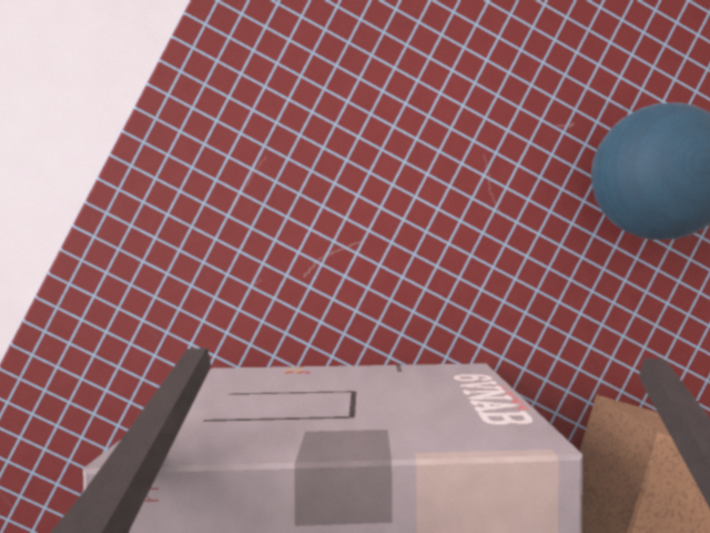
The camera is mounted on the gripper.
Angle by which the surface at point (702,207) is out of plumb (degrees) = 54
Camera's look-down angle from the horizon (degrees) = 88
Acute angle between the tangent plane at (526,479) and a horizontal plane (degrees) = 0
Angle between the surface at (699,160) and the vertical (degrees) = 84
